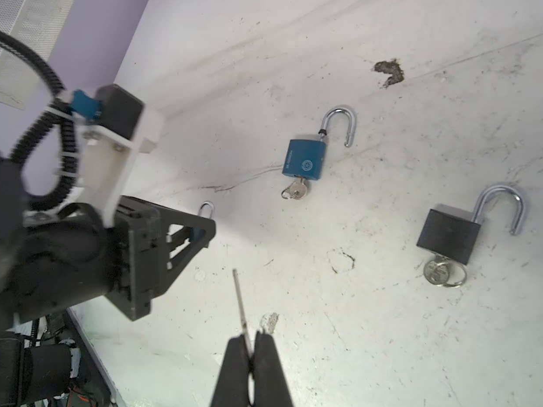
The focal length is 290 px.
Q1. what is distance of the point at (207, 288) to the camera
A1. 13.0 in

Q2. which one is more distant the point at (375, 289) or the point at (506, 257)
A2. the point at (375, 289)

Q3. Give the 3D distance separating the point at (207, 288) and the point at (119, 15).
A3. 22.1 in

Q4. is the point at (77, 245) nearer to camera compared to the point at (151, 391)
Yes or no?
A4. yes

